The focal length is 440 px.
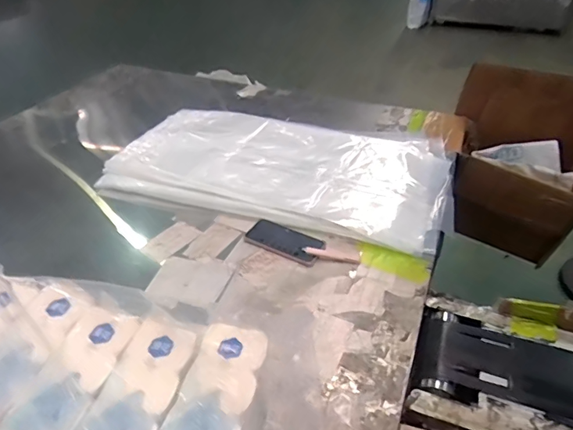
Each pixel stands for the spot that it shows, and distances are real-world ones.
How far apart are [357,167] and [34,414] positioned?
0.891 meters

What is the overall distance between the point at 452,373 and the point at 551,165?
854mm

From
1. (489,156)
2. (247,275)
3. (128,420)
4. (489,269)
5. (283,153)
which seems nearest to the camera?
(128,420)

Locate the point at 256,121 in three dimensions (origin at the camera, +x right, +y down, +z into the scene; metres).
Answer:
(-0.087, -0.269, 1.271)

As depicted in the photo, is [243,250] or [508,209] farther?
[508,209]

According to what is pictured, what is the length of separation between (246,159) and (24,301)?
2.198 ft

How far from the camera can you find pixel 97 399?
518mm

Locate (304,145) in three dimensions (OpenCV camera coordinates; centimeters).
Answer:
(4.7, -18.8, 120.2)

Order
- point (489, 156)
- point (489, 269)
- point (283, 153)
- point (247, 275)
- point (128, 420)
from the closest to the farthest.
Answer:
point (128, 420), point (247, 275), point (283, 153), point (489, 156), point (489, 269)

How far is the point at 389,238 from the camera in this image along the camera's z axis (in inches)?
36.93

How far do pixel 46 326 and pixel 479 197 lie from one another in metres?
1.155

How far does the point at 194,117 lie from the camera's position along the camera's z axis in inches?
53.22

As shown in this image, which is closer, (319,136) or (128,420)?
(128,420)

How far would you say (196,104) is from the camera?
1.580 metres

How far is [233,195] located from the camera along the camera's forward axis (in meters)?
1.055

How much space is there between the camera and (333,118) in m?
1.435

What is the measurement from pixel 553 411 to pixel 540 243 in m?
0.779

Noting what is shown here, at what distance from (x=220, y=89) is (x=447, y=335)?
1.137 meters

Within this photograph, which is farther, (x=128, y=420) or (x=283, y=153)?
(x=283, y=153)

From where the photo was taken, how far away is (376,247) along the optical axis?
0.924m

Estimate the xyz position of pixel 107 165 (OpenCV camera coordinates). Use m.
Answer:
(-0.471, -0.131, 1.141)

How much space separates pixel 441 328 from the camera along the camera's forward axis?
775 millimetres

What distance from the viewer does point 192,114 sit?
1.366 metres
